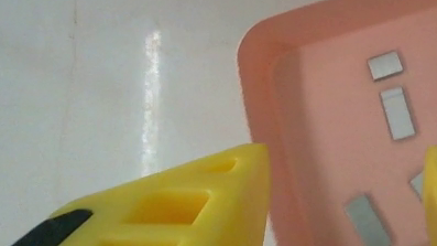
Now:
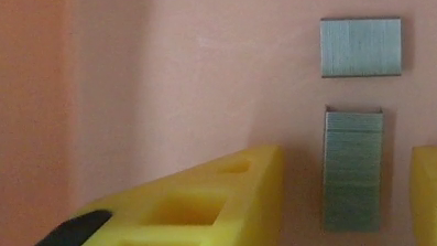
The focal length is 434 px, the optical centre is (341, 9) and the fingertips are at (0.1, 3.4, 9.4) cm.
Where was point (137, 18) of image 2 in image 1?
[297, 81]
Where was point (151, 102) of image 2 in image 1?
[310, 111]
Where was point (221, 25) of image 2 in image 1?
[330, 74]
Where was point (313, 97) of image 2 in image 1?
[373, 91]
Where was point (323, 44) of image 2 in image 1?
[371, 69]
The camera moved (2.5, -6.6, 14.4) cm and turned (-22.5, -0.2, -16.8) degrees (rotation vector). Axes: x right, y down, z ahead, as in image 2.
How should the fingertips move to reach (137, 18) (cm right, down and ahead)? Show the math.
Match in image 1: (297, 81)
Lens distortion: small
Corrected for the turn = (297, 81) rotated by (22.5, 0.2, 16.8) degrees = (304, -105)
Parallax in x = 304 - 137 = 167 px
Pixels from centre = 304 - 341 = -37 px
Depth = (focal length · move right - pixels from centre · move ahead) / parallax = (434 · 2.5 - (-37) · 14.4) / 167 = (1085 - (-532.8)) / 167 = 1617.8 / 167 = 9.7 cm
Right of the camera = (x - centre x) · depth / focal length = (137 - 341) · 9.7 / 434 = -4.6 cm
Down from the camera = (y - centre y) · depth / focal length = (18 - 9) · 9.7 / 434 = 0.2 cm
Offset = (right, down, depth) - fingertips = (-4.6, 0.2, 9.7) - (0.1, 3.4, 9.4) = (-4.7, -3.2, 0.3) cm
Between the fingers? no
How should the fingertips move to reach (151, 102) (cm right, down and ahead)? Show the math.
Match in image 1: (310, 111)
Lens distortion: small
Corrected for the turn = (310, 111) rotated by (22.5, 0.2, 16.8) degrees = (309, -72)
Parallax in y = -72 - 102 = -174 px
Pixels from centre = -72 - 9 = -81 px
Depth = (focal length · move down - pixels from centre · move ahead) / parallax = (434 · (-6.6) - (-81) · 14.4) / (-174) = (-2864.4 - (-1166.4)) / (-174) = -1698 / (-174) = 9.8 cm
Right of the camera = (x - centre x) · depth / focal length = (151 - 341) · 9.8 / 434 = -4.3 cm
Down from the camera = (y - centre y) · depth / focal length = (102 - 9) · 9.8 / 434 = 2.1 cm
Offset = (right, down, depth) - fingertips = (-4.3, 2.1, 9.8) - (0.1, 3.4, 9.4) = (-4.4, -1.3, 0.4) cm
Between the fingers? maybe
